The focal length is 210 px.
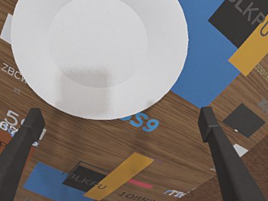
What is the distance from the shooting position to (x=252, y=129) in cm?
32.8

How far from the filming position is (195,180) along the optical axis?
415 millimetres

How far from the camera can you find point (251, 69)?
0.837 feet

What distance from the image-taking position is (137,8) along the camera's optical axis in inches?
7.84

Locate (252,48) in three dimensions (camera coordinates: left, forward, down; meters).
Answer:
(-0.150, 0.236, -0.063)

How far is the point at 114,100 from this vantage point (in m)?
0.263

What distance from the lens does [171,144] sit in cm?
33.5

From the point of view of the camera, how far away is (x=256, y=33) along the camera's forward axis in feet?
0.732

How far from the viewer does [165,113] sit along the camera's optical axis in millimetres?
293

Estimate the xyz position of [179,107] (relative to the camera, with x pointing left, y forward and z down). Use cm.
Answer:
(-6.3, 28.8, 1.1)

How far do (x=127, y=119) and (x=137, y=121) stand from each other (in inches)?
0.62

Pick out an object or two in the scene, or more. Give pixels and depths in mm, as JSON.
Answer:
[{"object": "plate", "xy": [98, 36], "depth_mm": 218}]
